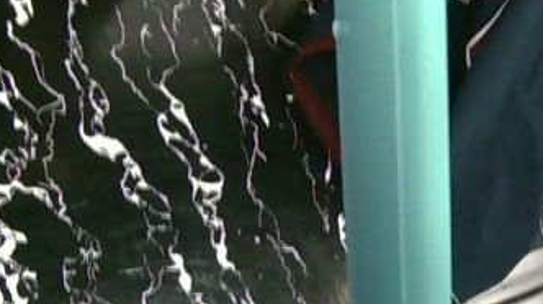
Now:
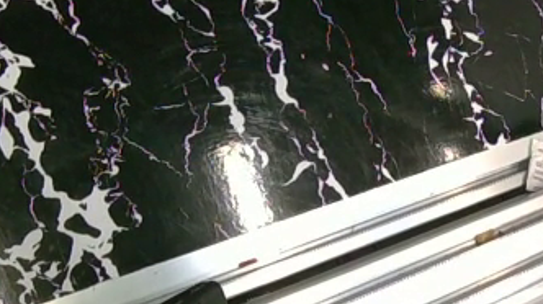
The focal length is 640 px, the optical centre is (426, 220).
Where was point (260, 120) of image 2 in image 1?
[204, 280]
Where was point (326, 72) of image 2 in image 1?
[258, 243]
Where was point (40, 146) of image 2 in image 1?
[24, 302]
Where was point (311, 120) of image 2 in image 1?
[245, 280]
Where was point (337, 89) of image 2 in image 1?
[266, 255]
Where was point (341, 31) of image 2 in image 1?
[269, 212]
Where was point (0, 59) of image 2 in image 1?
[1, 235]
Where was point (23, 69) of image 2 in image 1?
[18, 242]
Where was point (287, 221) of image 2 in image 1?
out of view
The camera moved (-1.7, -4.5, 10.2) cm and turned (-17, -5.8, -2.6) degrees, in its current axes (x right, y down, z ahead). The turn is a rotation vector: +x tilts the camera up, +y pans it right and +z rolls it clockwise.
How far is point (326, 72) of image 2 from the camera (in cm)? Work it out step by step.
Match in image 1: (258, 243)
Lens distortion: small
Without the rotation = (258, 243) rotated by (17, 5.8, 2.6) degrees = (325, 44)
Parallax in y = 44 - 72 = -28 px
Pixels from centre = 44 - 220 = -176 px
Depth = (focal length · move down - pixels from centre · move ahead) / parallax = (640 · (-4.5) - (-176) · 10.2) / (-28) = (-2880 - (-1795.2)) / (-28) = -1084.8 / (-28) = 38.7 cm
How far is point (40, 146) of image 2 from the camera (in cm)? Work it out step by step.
Match in image 1: (24, 302)
Lens distortion: too large to triangulate
Depth by eye ≈ 32.6 cm
